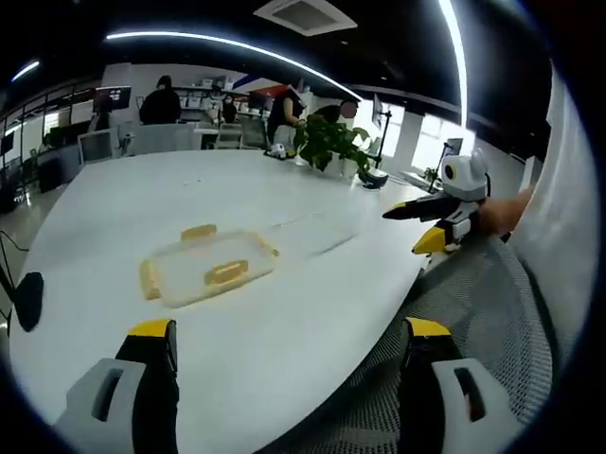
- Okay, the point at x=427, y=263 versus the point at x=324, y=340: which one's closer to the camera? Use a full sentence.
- Looking at the point at x=427, y=263 and the point at x=324, y=340, the camera sits closer to the point at x=324, y=340.
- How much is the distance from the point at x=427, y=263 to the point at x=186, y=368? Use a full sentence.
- The estimated distance from the point at x=186, y=368 to the point at x=427, y=263 is 0.487m.
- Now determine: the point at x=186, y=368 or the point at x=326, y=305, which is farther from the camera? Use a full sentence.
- Of the point at x=186, y=368 and the point at x=326, y=305, the one with the larger depth is the point at x=326, y=305.
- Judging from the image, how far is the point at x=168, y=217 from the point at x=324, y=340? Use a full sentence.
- The vector from the point at x=168, y=217 to the point at x=324, y=340 has a length of 0.358m.
